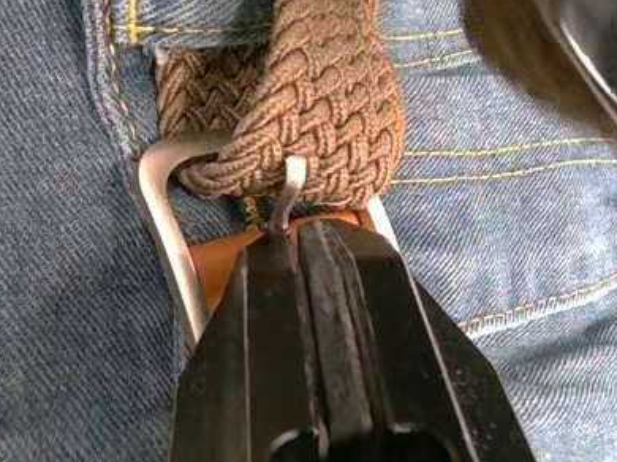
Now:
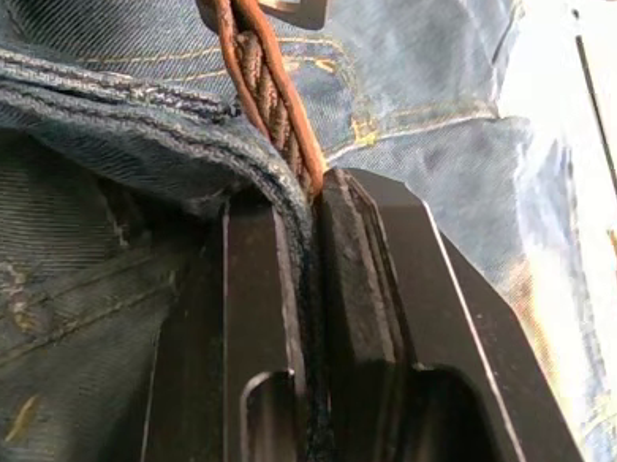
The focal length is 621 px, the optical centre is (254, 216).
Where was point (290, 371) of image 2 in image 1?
on the gripper
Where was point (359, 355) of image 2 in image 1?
on the gripper
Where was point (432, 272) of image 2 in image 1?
on the gripper
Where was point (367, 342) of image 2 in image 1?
on the gripper
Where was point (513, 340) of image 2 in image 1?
on the gripper
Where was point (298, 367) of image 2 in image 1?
on the gripper
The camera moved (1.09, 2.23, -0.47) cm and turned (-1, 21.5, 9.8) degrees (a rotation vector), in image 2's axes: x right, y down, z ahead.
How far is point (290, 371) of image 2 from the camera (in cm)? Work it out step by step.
Same point in image 1: it moves with the camera, so can't triangulate
Depth by eye ~ 5.9 cm
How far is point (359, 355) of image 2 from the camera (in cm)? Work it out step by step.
Same point in image 1: it moves with the camera, so can't triangulate
Depth by eye ~ 6.1 cm
